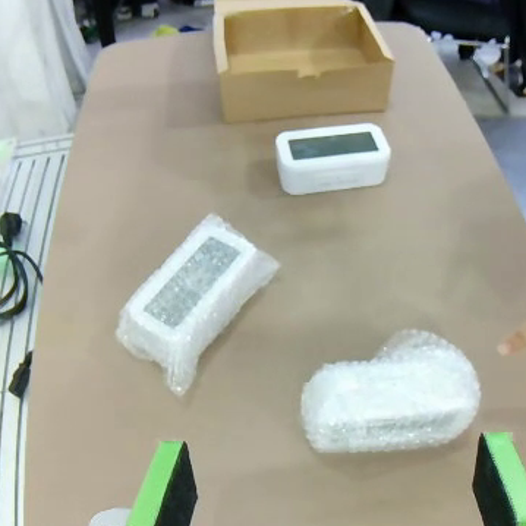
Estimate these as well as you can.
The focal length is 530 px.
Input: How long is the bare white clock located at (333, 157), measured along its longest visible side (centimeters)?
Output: ~13.9 cm.
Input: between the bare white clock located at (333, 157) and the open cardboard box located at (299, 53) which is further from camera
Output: The open cardboard box.
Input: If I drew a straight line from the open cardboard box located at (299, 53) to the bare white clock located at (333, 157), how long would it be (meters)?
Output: ~0.316 m.
